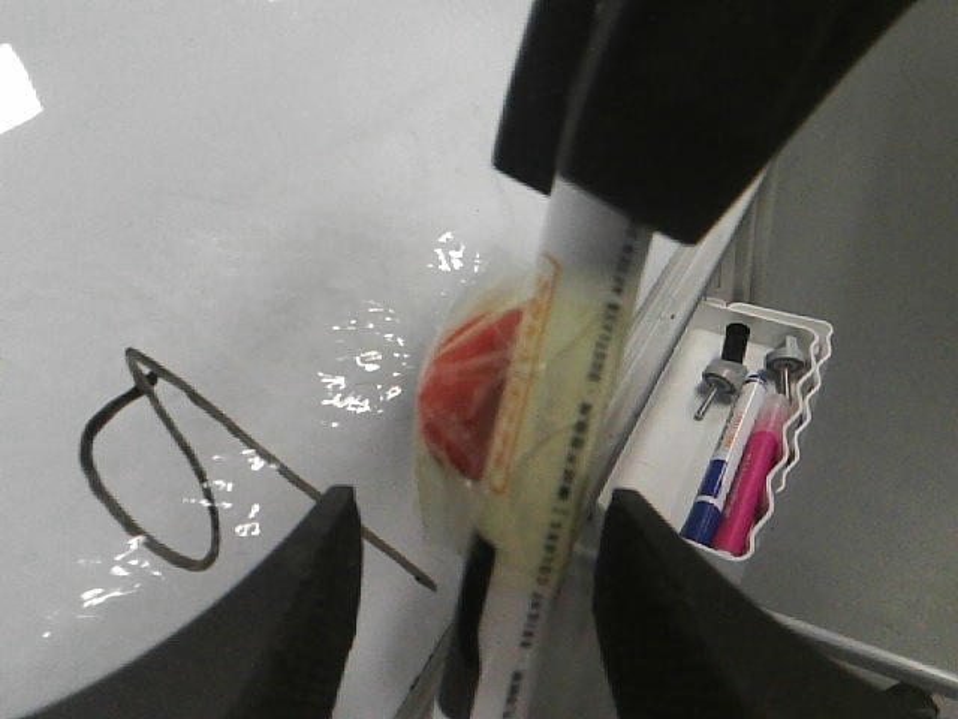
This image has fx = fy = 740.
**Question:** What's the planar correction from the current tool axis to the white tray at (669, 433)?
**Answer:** 127 mm to the right / 157 mm down

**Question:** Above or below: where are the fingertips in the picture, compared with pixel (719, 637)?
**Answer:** above

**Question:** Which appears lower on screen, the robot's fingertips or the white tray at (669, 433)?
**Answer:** the robot's fingertips

